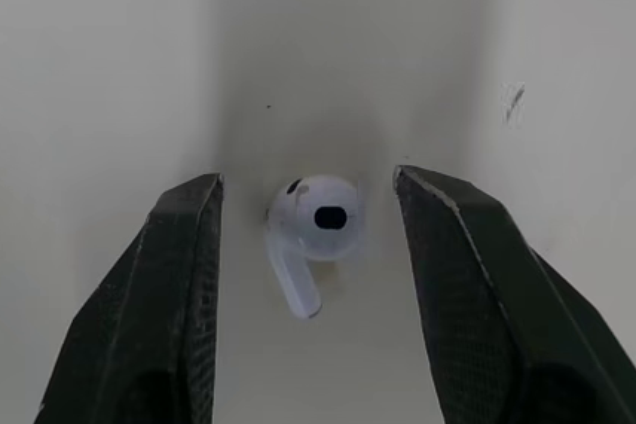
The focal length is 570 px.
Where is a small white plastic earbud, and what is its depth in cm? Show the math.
Pixel: (314, 222)
Edges: (279, 283), (342, 178)
Span in pixels = sqrt((342 - 279)**2 + (283 - 178)**2) = 122 px
Actual span ~ 2.3 cm
Depth = focal length * actual span / span in pixels = 570 * 2.3 / 122 = 10.7 cm
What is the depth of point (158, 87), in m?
0.102
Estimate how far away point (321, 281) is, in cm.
10.9
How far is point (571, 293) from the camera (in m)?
0.065
